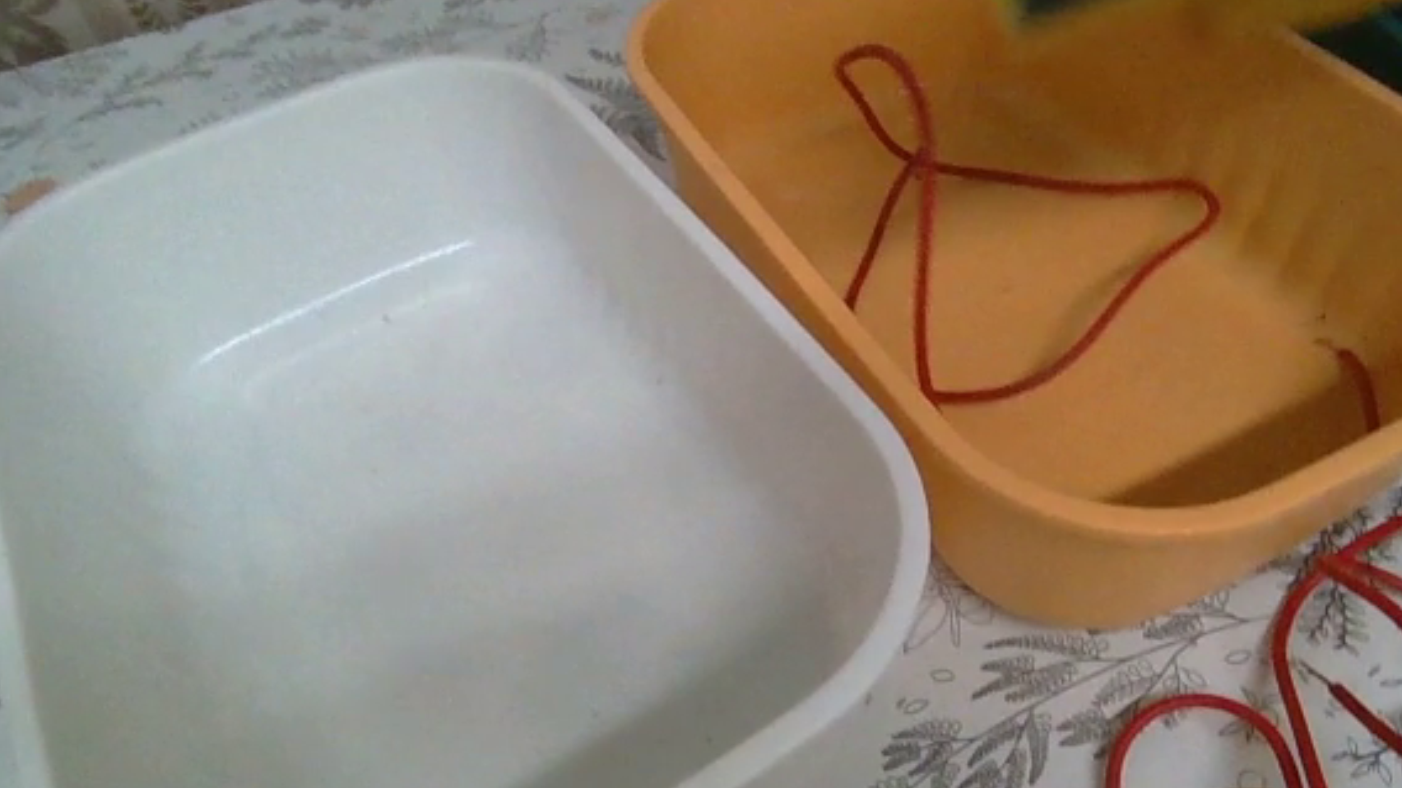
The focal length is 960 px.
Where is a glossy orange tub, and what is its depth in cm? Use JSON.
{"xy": [1146, 547], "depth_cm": 18.2}
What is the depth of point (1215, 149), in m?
0.292
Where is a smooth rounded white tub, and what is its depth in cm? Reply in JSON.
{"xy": [433, 524], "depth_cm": 26.0}
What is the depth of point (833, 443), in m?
0.204
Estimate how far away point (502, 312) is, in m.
0.306
